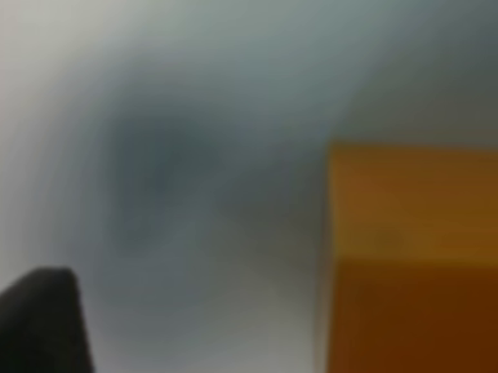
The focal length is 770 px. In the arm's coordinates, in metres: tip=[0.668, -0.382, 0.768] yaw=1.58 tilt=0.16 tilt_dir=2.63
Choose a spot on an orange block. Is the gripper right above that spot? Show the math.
Orange block: at (480, 279)
Going straight down, the gripper lands at: (378, 302)
Error right in the image: about 0.009 m
Error up in the image: about 0.017 m
Image right, in the arm's axes = (cos(yaw), sin(yaw)) = (cos(1.58), sin(1.58)) = (-0.009, 1.000)
Image up, in the arm's axes = (-sin(yaw), cos(yaw)) = (-1.000, -0.009)
Move = error right * image right + error up * image up = 0.009 * (-0.009, 1.000) + 0.017 * (-1.000, -0.009) = (-0.017, 0.009) m
Target = tip + move = (0.668, -0.382) + (-0.017, 0.009) = (0.651, -0.373) m
Length of the move = sqrt((-0.017)^2 + 0.009^2) = 0.019 m
Lined up (within 0.02 m)? 0.019 < 0.02, so yes
